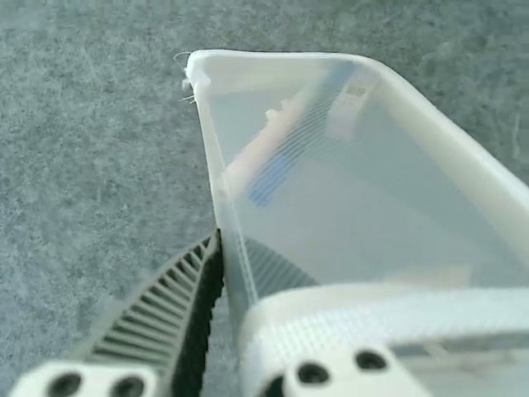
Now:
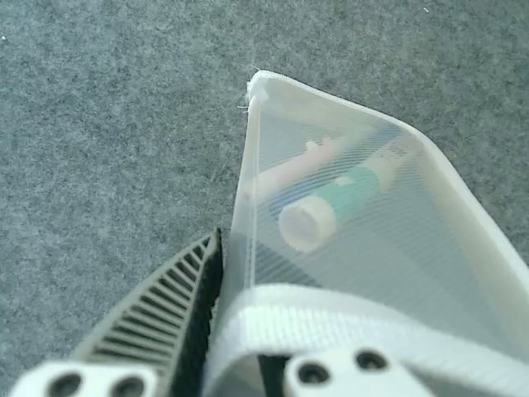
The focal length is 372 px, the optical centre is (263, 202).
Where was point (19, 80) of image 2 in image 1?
out of view
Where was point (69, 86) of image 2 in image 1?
out of view
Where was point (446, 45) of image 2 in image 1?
out of view
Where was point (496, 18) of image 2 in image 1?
out of view
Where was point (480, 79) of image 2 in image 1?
out of view
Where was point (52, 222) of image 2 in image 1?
out of view
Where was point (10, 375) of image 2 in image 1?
out of view
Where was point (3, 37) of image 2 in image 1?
out of view
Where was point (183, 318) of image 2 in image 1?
on the gripper
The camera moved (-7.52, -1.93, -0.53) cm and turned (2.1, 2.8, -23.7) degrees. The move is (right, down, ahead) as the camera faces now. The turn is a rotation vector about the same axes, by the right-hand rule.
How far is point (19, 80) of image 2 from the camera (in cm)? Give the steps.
Same point in image 1: out of view, so can't triangulate
Depth ≈ 23.5 cm
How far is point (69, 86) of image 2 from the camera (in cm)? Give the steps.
Same point in image 1: out of view, so can't triangulate
Depth ≈ 23.7 cm
